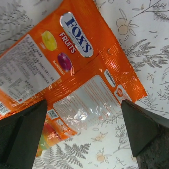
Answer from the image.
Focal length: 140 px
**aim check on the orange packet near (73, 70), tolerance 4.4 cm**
Yes

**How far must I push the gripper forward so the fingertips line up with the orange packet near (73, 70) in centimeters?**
1.9 cm

